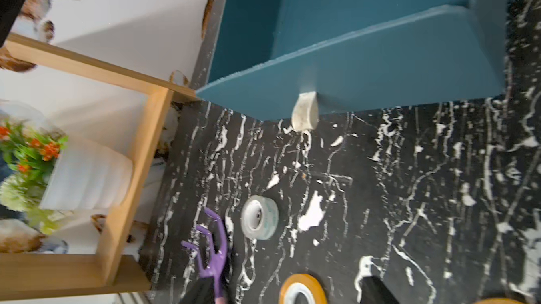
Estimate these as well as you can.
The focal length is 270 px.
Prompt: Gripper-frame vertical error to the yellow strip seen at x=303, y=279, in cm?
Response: Down by 13.8 cm

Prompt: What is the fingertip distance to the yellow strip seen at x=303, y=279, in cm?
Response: Roughly 17.6 cm

